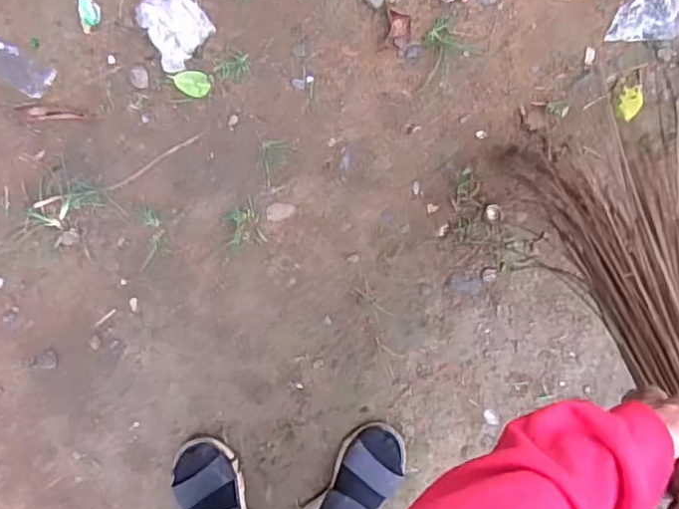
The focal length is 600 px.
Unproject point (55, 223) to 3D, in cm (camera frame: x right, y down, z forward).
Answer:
(-43.7, -4.8, 94.0)

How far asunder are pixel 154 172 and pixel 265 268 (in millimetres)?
226

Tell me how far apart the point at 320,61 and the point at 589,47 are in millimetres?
411

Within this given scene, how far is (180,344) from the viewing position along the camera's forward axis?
0.94 metres

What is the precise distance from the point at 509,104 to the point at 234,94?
421mm

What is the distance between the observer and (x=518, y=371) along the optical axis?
0.94 metres

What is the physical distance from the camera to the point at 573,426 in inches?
13.20

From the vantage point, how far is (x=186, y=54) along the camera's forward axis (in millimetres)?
916

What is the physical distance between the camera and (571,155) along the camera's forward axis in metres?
0.92

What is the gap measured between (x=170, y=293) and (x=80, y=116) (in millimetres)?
307

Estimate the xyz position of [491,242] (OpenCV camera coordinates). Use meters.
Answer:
(0.232, -0.018, 0.919)

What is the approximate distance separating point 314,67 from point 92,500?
0.75 m

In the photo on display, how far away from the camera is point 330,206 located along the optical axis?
3.056 ft

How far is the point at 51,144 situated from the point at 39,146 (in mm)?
18

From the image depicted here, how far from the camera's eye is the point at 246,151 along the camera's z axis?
0.93 metres

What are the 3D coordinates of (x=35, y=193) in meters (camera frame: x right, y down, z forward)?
(-0.469, -0.094, 0.941)

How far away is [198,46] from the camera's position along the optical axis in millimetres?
917

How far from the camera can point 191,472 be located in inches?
36.06
